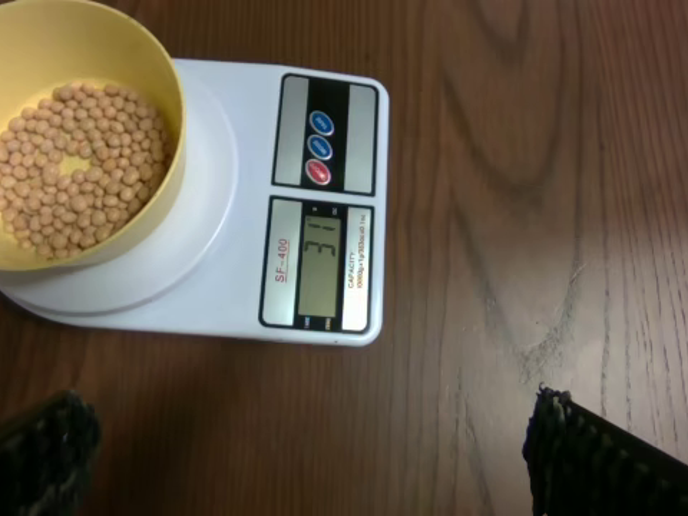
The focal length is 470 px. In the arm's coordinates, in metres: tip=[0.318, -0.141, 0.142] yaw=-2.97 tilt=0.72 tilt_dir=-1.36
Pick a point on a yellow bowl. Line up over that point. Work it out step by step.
Yellow bowl: at (30, 45)
Where the gripper would land: (320, 399)
Error right in the picture ~ -0.134 m
Error up in the picture ~ 0.156 m
Picture right, in the arm's axes = (cos(yaw), sin(yaw)) = (cos(-2.97), sin(-2.97)) = (-0.985, -0.171)
Picture up, in the arm's axes = (-sin(yaw), cos(yaw)) = (0.171, -0.985)
Move = error right * picture right + error up * picture up = -0.134 * (-0.985, -0.171) + 0.156 * (0.171, -0.985) = (0.159, -0.131) m
New position = tip + move = (0.318, -0.141) + (0.159, -0.131) = (0.477, -0.272) m
Length of the move = sqrt(0.159**2 + (-0.131)**2) = 0.206 m
Lined up already (within 0.02 m)? 0.206 >= 0.02, so no
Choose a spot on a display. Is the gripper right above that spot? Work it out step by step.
Display: at (320, 227)
Where the gripper would land: (320, 399)
Error right in the picture ~ 0.000 m
Error up in the picture ~ 0.086 m
Picture right, in the arm's axes = (cos(yaw), sin(yaw)) = (cos(-2.97), sin(-2.97)) = (-0.985, -0.171)
Picture up, in the arm's axes = (-sin(yaw), cos(yaw)) = (0.171, -0.985)
Move = error right * picture right + error up * picture up = 0.000 * (-0.985, -0.171) + 0.086 * (0.171, -0.985) = (0.015, -0.085) m
New position = tip + move = (0.318, -0.141) + (0.015, -0.085) = (0.333, -0.226) m
Length of the move = sqrt(0.015**2 + (-0.085)**2) = 0.086 m
Lined up (within 0.02 m)? 0.086 >= 0.02, so no
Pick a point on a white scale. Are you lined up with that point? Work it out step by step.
White scale: at (257, 265)
Where the gripper would land: (320, 399)
Error right in the picture ~ -0.032 m
Error up in the picture ~ 0.064 m
Picture right, in the arm's axes = (cos(yaw), sin(yaw)) = (cos(-2.97), sin(-2.97)) = (-0.985, -0.171)
Picture up, in the arm's axes = (-sin(yaw), cos(yaw)) = (0.171, -0.985)
Move = error right * picture right + error up * picture up = -0.032 * (-0.985, -0.171) + 0.064 * (0.171, -0.985) = (0.042, -0.058) m
New position = tip + move = (0.318, -0.141) + (0.042, -0.058) = (0.360, -0.199) m
Length of the move = sqrt(0.042**2 + (-0.058)**2) = 0.072 m
Lined up (within 0.02 m)? 0.072 >= 0.02, so no
